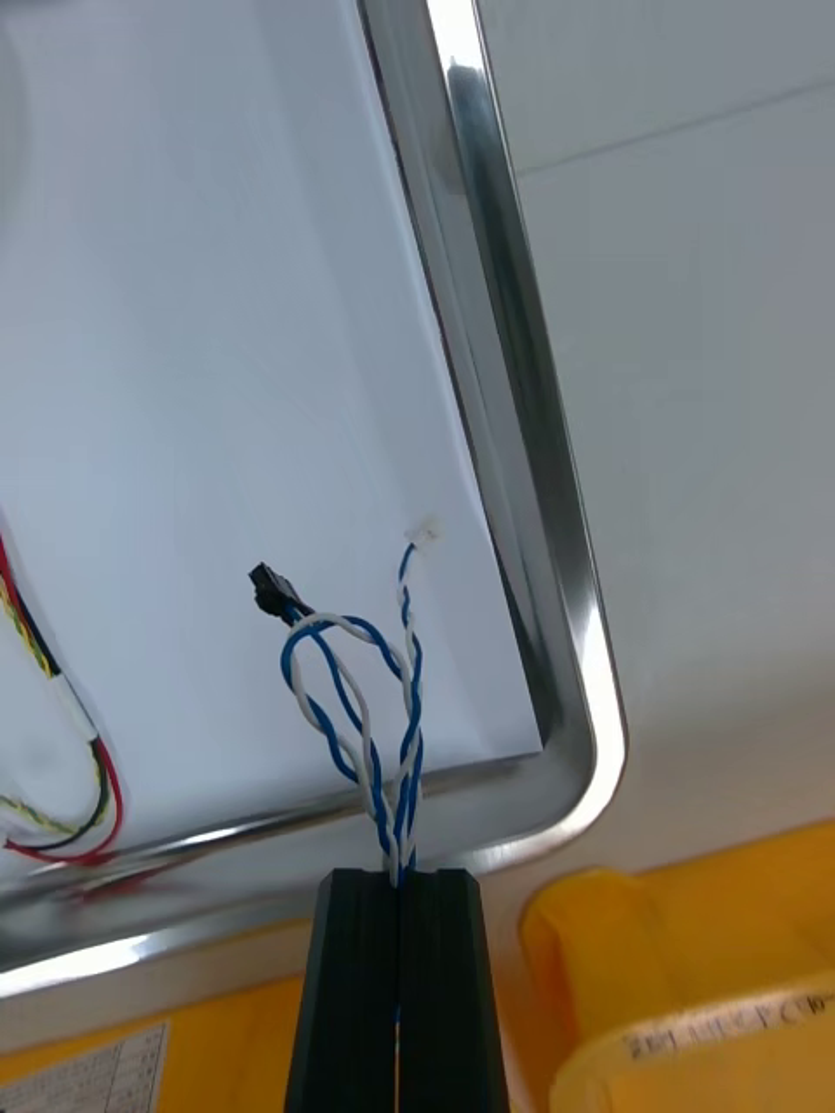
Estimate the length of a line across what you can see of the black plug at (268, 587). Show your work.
Actual span ≈ 2.1 cm
Opposite edges: (253, 569), (295, 620)
Span in the image = √((295 − 253)² + (620 − 569)²) = 66 px
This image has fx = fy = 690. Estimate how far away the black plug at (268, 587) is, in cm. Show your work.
Depth = focal length × actual span ÷ span in the image = 690 × 2.1 ÷ 66 = 22.0 cm
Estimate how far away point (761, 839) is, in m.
0.25
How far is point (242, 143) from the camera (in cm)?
17.8
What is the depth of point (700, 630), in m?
0.23
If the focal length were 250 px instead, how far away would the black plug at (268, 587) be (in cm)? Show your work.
Depth = focal length × actual span ÷ span in the image = 250 × 2.1 ÷ 66 = 8.0 cm
